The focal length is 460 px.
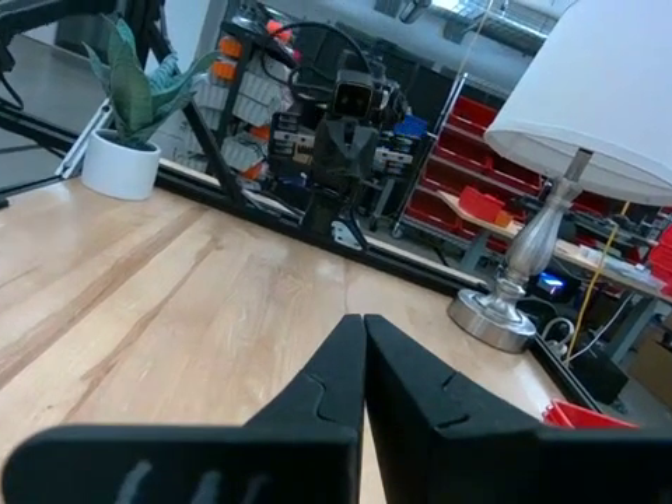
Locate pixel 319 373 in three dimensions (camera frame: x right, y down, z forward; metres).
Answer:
(-0.003, 0.020, 0.073)

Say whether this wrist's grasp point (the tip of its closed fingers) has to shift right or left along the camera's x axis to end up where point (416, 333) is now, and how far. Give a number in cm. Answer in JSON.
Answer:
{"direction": "right", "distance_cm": 9.7}

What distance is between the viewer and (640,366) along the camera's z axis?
3384 mm

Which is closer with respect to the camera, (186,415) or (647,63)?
(186,415)

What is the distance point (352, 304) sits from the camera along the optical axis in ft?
1.954

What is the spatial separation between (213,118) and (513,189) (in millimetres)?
2793

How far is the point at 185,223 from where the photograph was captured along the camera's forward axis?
63.3 cm

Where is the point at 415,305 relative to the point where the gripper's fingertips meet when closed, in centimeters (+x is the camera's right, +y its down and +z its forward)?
(11.1, 6.1, 57.5)

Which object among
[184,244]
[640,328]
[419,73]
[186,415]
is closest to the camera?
[186,415]

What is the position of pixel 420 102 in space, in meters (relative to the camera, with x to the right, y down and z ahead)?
(0.802, -1.422, 4.393)

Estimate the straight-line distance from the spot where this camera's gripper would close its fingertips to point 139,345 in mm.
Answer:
304

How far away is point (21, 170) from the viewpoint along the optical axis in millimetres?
578

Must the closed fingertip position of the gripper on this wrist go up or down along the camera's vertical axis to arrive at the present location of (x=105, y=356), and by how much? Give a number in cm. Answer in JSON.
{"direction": "down", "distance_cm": 5.9}

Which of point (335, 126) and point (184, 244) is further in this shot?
point (184, 244)

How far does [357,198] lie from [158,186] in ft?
1.062

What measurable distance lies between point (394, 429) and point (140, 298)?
1.294 ft

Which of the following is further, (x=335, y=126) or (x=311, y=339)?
(x=335, y=126)

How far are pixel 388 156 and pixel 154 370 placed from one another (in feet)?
1.205

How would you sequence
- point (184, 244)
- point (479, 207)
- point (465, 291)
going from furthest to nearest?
point (479, 207) → point (465, 291) → point (184, 244)

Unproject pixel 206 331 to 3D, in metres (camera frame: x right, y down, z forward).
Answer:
(-0.120, 0.073, 0.414)

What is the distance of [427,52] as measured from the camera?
4.470 meters

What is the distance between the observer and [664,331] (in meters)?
3.389

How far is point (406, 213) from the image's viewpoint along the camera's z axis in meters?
4.526

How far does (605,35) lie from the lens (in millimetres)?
533

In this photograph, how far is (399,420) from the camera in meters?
0.073

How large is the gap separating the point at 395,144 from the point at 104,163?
0.389 m

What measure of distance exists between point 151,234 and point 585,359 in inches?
115.45
